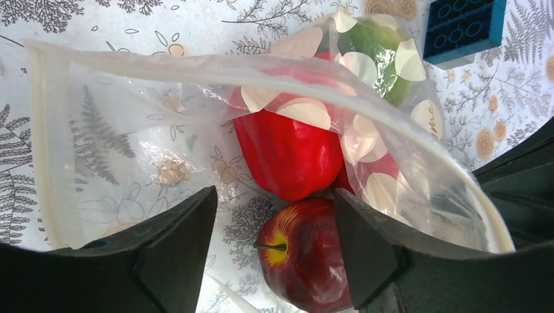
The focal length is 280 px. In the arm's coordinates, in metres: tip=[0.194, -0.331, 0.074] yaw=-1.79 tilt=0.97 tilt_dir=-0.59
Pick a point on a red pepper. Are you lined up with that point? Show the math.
Red pepper: at (291, 150)
Where the gripper would land, going straight down: (234, 185)
Offset right in the picture ≈ 0.011 m
Offset up in the picture ≈ 0.024 m
Picture right, in the arm's axes = (cos(yaw), sin(yaw)) = (cos(-1.79), sin(-1.79)) = (-0.217, -0.976)
Picture up, in the arm's axes = (-sin(yaw), cos(yaw)) = (0.976, -0.217)
Move = offset right · picture right + offset up · picture up = 0.011 · (-0.217, -0.976) + 0.024 · (0.976, -0.217) = (0.021, -0.016) m
New position = tip + move = (0.194, -0.331) + (0.021, -0.016) = (0.215, -0.347) m
Length of the move = √(0.021² + (-0.016)²) = 0.026 m
Lined up (within 0.02 m)? 0.026 ≥ 0.02, so no
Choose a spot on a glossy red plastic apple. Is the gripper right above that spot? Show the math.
Glossy red plastic apple: at (296, 244)
Where the gripper would land, going straight down: (234, 185)
Offset right in the picture ≈ 0.014 m
Offset up in the picture ≈ -0.029 m
Picture right, in the arm's axes = (cos(yaw), sin(yaw)) = (cos(-1.79), sin(-1.79)) = (-0.217, -0.976)
Picture up, in the arm's axes = (-sin(yaw), cos(yaw)) = (0.976, -0.217)
Move = offset right · picture right + offset up · picture up = 0.014 · (-0.217, -0.976) + (-0.029) · (0.976, -0.217) = (-0.031, -0.007) m
New position = tip + move = (0.194, -0.331) + (-0.031, -0.007) = (0.163, -0.338) m
Length of the move = √((-0.031)² + (-0.007)²) = 0.032 m
Lined up (within 0.02 m)? 0.032 ≥ 0.02, so no
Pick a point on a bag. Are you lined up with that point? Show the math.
Bag: at (135, 143)
Where the gripper would land, going straight down: (234, 185)
Offset right in the picture ≈ -0.065 m
Offset up in the picture ≈ 0.029 m
Picture right, in the arm's axes = (cos(yaw), sin(yaw)) = (cos(-1.79), sin(-1.79)) = (-0.217, -0.976)
Picture up, in the arm's axes = (-sin(yaw), cos(yaw)) = (0.976, -0.217)
Move = offset right · picture right + offset up · picture up = -0.065 · (-0.217, -0.976) + 0.029 · (0.976, -0.217) = (0.042, 0.057) m
New position = tip + move = (0.194, -0.331) + (0.042, 0.057) = (0.236, -0.274) m
Length of the move = √(0.042² + 0.057²) = 0.071 m
Lined up (within 0.02 m)? 0.071 ≥ 0.02, so no
